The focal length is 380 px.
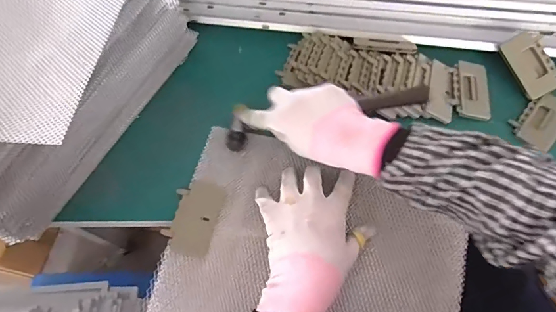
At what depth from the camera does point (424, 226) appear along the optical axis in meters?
0.440

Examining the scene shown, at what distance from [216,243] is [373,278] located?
7.33 inches

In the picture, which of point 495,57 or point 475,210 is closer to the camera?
point 475,210

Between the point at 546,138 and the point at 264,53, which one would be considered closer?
the point at 546,138

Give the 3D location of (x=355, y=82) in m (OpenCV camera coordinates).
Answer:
(0.103, -0.098, 0.502)

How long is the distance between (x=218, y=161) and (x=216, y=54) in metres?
0.179

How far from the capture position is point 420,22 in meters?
0.549

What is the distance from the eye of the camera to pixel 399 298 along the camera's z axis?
416mm

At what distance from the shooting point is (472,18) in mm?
531

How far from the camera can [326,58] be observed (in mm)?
522

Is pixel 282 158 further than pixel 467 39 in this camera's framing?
No

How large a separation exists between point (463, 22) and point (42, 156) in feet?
1.842

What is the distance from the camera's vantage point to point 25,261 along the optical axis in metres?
1.118

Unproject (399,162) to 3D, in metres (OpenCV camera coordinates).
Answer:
(0.114, 0.006, 0.349)

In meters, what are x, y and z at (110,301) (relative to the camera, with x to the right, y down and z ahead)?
(-0.267, 0.233, 0.616)

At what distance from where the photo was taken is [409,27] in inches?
21.69

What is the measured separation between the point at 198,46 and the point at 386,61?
0.892 ft

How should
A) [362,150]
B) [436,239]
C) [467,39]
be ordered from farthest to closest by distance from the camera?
[467,39]
[436,239]
[362,150]

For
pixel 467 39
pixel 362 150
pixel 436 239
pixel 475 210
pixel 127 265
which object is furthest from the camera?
pixel 127 265

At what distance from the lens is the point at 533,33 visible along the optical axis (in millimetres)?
520

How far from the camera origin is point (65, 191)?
45.5cm

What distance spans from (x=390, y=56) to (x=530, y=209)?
29.1 cm
